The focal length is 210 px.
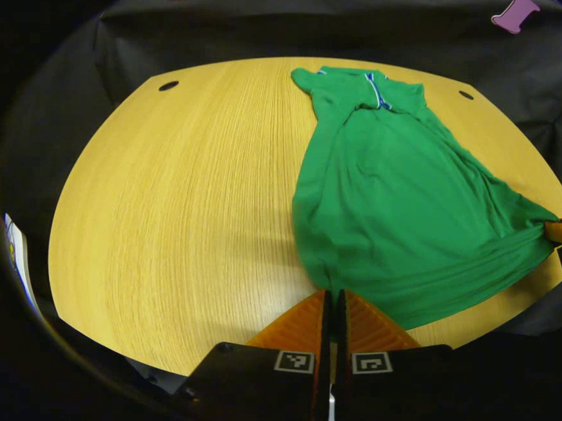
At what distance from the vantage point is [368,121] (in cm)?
20.2

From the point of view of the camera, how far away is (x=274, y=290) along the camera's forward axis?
141mm

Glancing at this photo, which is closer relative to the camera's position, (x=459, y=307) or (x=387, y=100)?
(x=459, y=307)

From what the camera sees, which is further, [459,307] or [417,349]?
[459,307]

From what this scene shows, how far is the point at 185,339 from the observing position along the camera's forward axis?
128mm

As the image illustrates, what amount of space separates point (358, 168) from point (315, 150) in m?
0.046

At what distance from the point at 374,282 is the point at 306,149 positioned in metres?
0.152

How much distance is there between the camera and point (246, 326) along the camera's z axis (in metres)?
0.130

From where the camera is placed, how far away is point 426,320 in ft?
0.353

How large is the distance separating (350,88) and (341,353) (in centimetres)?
32.6

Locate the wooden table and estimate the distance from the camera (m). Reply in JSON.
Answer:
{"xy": [174, 206], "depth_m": 0.184}

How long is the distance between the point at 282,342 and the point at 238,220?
11.5 cm

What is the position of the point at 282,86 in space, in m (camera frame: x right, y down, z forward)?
(-0.010, -0.215, 0.265)

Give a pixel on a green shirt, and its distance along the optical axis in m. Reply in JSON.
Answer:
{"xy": [393, 206], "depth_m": 0.151}

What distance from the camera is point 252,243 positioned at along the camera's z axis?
15.9 cm

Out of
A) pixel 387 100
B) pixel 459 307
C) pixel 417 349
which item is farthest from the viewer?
pixel 387 100

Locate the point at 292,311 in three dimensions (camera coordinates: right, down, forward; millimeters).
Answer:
(4, 65, 104)

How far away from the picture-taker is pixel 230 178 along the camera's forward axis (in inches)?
7.47

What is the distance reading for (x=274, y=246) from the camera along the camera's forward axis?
156 millimetres
